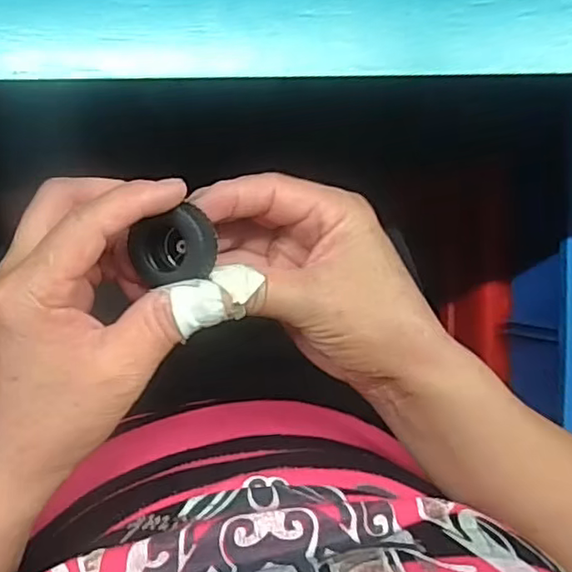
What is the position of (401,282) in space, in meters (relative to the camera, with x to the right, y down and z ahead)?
(0.047, -0.002, 0.284)

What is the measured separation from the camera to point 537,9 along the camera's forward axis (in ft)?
1.01

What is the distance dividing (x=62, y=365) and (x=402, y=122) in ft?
1.73

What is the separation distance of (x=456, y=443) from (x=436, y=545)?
0.211 ft

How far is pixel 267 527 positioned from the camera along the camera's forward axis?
0.25m

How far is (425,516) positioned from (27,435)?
169 millimetres

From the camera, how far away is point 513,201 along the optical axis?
0.60 metres

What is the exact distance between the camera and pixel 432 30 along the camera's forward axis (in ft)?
0.95

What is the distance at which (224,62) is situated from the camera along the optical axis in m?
0.26

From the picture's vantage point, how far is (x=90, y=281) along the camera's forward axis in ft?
0.89

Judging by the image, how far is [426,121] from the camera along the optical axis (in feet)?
2.14

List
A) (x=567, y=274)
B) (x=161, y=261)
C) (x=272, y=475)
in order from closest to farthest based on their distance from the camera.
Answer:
(x=161, y=261), (x=272, y=475), (x=567, y=274)

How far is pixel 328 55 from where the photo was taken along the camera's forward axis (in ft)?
0.90

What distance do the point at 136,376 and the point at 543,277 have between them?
42.7cm

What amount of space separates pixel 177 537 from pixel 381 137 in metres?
0.53

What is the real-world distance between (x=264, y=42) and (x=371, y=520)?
20.9 centimetres

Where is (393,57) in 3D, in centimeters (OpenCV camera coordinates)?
(4.3, -10.1, 28.1)

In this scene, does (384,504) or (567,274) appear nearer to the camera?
(384,504)

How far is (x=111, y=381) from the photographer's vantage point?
229 millimetres

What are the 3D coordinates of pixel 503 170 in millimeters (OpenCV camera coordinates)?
(191, -108, 609)

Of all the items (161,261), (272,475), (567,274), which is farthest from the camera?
(567,274)

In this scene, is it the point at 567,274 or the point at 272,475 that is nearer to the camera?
the point at 272,475
